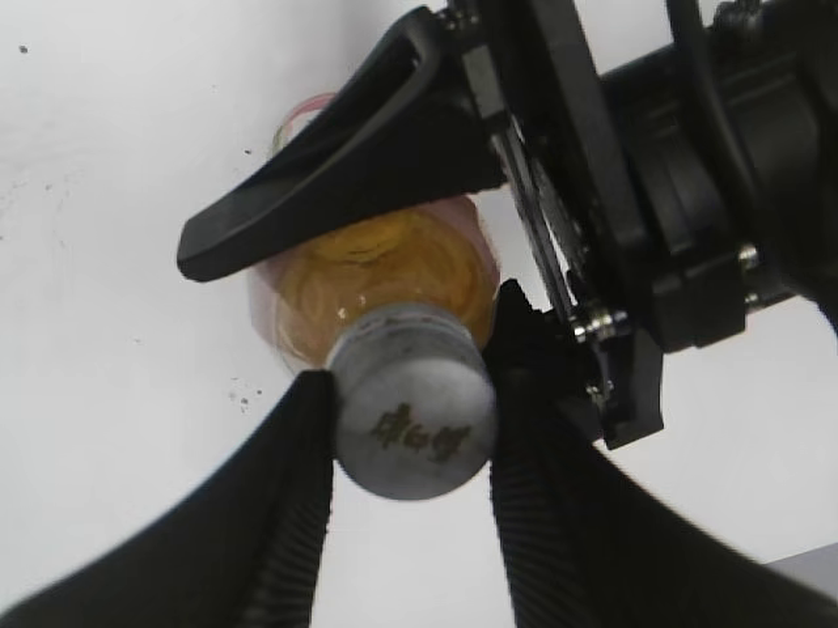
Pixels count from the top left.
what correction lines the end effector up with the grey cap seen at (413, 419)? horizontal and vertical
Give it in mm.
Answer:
left: 1 millimetre; up: 9 millimetres
